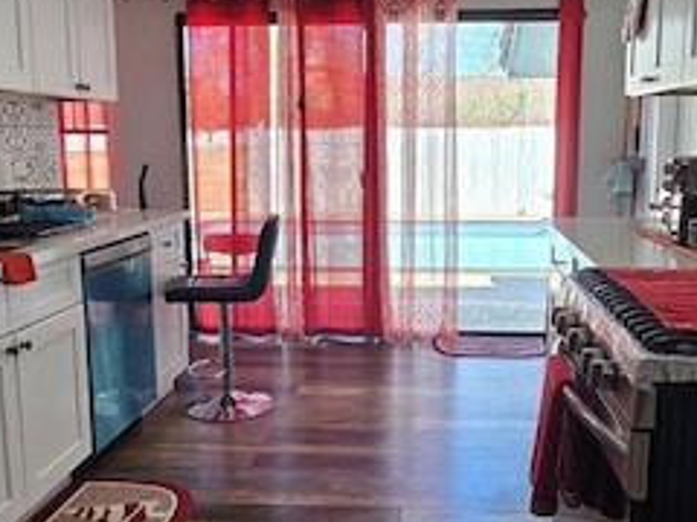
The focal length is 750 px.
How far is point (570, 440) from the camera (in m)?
1.638
